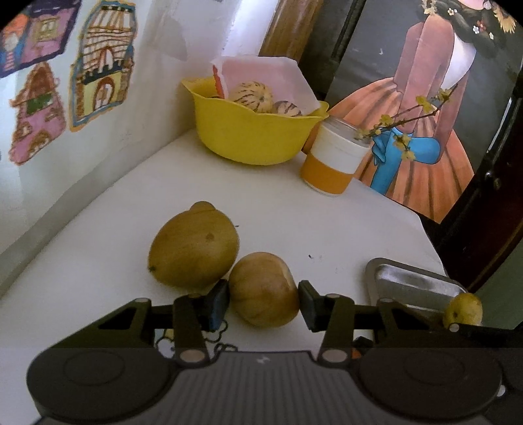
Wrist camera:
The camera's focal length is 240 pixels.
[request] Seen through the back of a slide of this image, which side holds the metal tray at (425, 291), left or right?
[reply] Left
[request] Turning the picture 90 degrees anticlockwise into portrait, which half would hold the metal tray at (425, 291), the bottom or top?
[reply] Top
